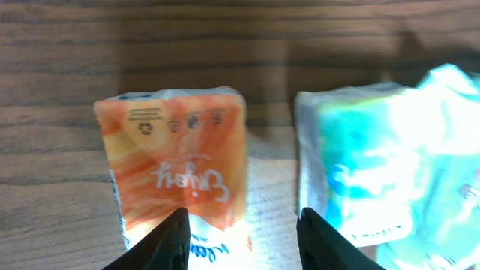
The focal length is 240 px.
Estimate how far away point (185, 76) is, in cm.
11.0
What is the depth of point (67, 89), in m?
0.102
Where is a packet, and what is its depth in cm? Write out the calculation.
Position in the image: (174, 130)
Endpoints: (112, 183), (245, 176)
Apparent size = √((245 - 112)² + (183 - 176)²) = 133 px
True size ≈ 4.9 cm
Distance = focal length · true size / apparent size = 240 · 4.9 / 133 = 8.8 cm
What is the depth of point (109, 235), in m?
0.121
